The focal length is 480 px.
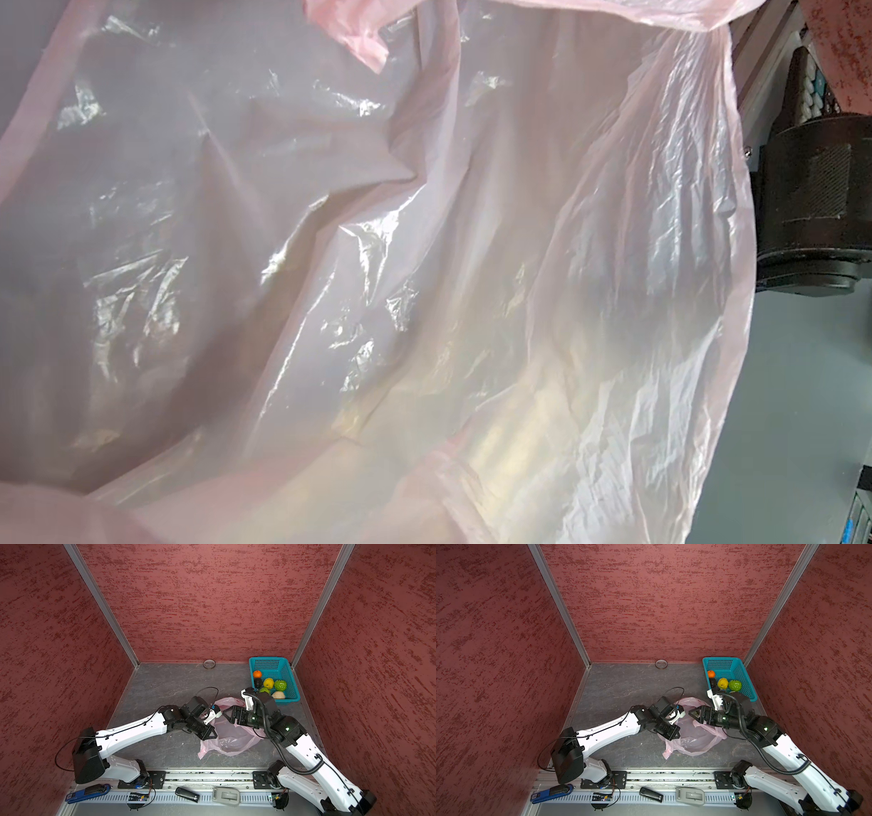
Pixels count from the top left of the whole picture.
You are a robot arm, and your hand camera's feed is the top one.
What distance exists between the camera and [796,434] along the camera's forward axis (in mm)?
465

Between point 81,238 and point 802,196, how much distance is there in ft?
1.049

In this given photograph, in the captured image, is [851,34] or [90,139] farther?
[851,34]

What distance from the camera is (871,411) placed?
1.851ft

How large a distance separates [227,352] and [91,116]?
0.309 ft

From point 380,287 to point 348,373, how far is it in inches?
1.55

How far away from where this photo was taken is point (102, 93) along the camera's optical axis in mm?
191

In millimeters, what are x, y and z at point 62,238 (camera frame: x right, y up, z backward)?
(-132, 11, -181)

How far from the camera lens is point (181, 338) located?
0.192 m

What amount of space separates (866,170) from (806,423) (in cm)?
36.5

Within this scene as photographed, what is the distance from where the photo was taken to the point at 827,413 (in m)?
0.503

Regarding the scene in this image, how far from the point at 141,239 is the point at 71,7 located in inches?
3.20

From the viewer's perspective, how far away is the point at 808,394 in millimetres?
480

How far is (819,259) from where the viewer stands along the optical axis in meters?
0.239

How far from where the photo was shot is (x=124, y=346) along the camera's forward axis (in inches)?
7.26

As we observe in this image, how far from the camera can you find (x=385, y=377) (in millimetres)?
222

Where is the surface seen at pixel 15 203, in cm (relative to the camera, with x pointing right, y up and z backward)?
(-14.4, 2.1, -17.7)

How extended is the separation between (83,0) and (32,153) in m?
0.056

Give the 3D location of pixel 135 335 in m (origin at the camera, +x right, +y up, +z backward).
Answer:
(-0.112, -0.023, -0.186)
